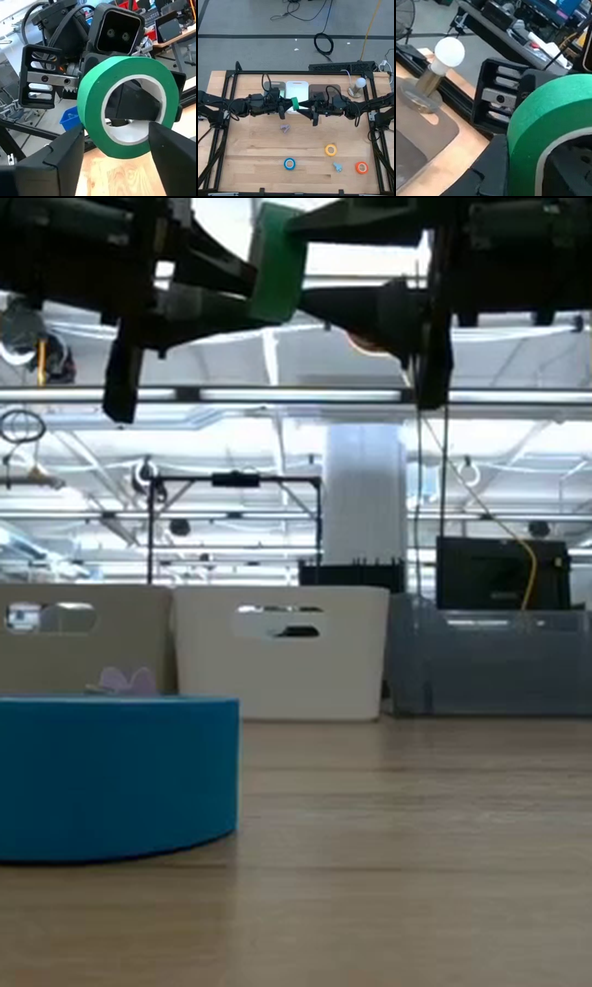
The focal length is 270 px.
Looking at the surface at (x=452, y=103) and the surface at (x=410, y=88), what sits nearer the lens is the surface at (x=410, y=88).
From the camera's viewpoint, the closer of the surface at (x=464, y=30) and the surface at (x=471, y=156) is the surface at (x=471, y=156).
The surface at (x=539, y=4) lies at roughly 108.1 centimeters from the camera.
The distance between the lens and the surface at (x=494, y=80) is 20.7 centimeters.
